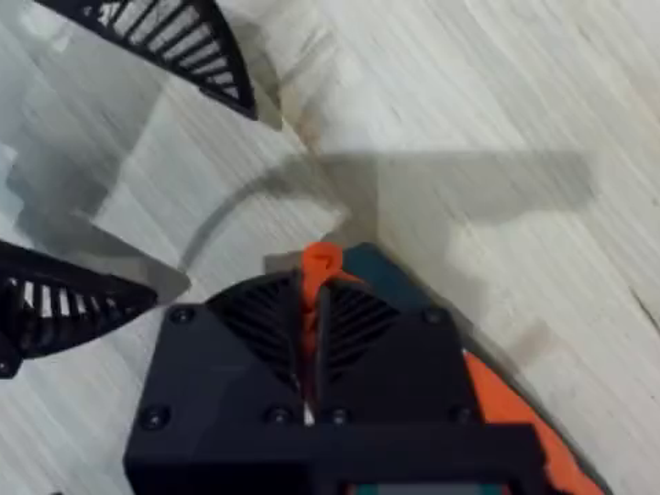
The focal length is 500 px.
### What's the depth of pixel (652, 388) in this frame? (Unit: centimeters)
27.7 centimeters

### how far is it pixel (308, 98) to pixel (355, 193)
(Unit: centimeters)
5.5 centimeters

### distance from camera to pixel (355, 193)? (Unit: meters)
0.267 meters

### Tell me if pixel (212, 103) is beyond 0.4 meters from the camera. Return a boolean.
False

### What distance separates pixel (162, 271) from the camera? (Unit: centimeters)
27.6 centimeters

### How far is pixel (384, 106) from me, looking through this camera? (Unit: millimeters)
261 millimeters

